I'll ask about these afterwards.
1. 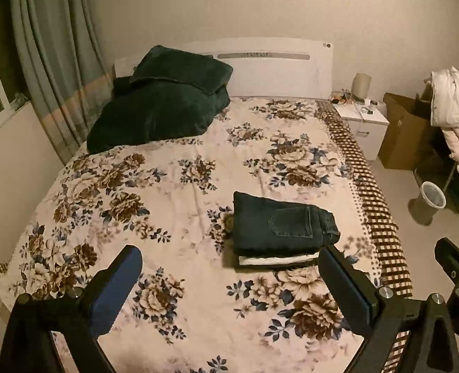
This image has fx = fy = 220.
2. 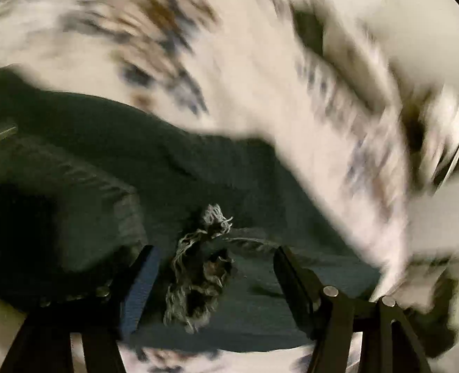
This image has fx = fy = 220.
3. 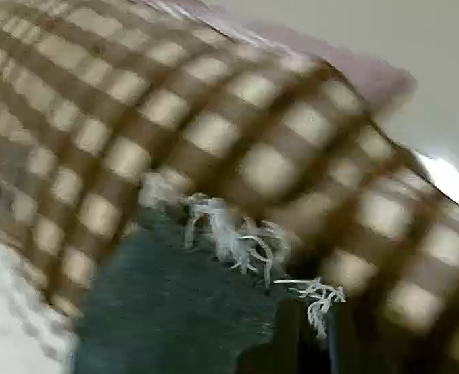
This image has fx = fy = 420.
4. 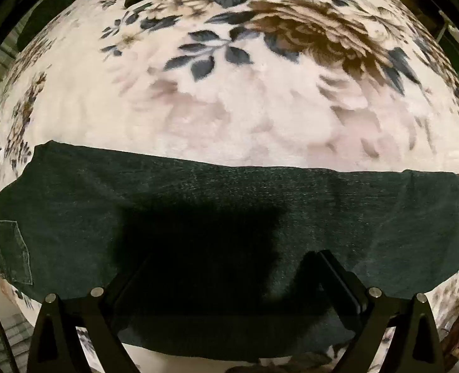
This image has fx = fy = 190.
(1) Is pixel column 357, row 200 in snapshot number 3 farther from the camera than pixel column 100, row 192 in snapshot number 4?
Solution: Yes.
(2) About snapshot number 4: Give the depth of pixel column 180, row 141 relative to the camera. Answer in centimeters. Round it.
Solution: 12cm.
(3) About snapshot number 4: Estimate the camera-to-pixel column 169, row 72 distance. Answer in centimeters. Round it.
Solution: 13cm.
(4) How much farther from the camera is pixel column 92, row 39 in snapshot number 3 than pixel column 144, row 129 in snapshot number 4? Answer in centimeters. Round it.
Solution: 11cm.
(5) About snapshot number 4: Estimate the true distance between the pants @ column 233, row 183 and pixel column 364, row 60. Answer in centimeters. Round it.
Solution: 17cm.
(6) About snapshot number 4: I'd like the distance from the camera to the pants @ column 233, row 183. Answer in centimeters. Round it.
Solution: 12cm.
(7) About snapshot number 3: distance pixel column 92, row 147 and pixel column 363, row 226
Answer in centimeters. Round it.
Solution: 13cm.
